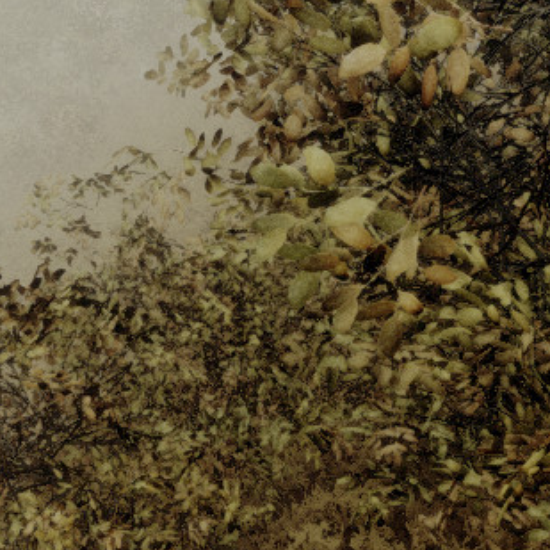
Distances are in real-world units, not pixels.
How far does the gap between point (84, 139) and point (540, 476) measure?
820 inches

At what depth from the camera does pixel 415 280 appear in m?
4.78

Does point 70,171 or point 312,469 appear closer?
point 312,469

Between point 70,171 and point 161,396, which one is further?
point 70,171

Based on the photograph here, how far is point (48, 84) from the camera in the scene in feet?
74.6

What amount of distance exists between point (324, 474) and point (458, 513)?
157cm

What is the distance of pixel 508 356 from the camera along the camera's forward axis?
106 inches

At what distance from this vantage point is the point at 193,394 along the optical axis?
5.84 metres

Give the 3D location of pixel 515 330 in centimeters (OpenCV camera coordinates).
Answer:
(98, 21, 265)

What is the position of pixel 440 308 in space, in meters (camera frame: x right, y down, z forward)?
(1.07, 0.19, 4.12)

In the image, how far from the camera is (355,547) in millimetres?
6868

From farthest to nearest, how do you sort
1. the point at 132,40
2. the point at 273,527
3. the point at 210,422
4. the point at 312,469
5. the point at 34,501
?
the point at 132,40 > the point at 312,469 > the point at 273,527 > the point at 210,422 > the point at 34,501

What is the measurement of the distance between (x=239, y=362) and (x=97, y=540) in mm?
1961

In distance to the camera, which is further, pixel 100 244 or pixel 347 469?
pixel 100 244

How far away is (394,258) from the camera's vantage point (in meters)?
1.62

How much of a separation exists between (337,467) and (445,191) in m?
5.47

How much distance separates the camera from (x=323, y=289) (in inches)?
217

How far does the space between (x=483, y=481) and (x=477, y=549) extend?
1.58 meters

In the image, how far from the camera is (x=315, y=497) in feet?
23.1

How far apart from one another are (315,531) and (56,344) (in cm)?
401

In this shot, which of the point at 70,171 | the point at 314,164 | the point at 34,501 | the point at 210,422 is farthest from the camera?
the point at 70,171

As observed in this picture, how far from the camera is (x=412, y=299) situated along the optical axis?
67.0 inches

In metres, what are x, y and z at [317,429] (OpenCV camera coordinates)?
(0.30, 1.25, 5.02)
